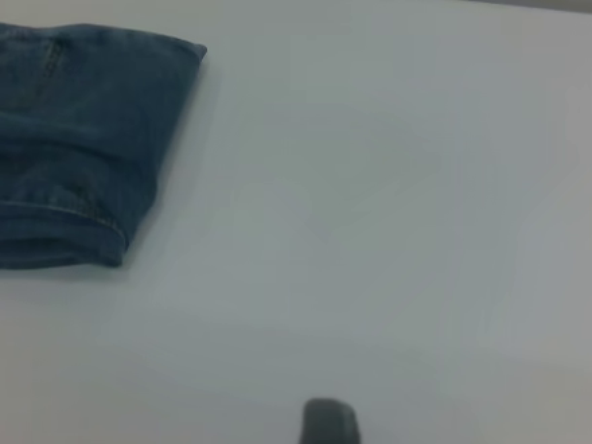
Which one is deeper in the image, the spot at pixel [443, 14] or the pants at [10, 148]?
The spot at pixel [443, 14]
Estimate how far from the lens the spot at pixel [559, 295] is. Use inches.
20.3 inches
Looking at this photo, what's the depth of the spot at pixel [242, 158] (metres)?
0.573 metres
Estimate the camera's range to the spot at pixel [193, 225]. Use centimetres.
52.1 centimetres
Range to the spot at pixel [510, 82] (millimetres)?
647 millimetres
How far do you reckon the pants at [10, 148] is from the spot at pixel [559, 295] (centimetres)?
34.5 centimetres
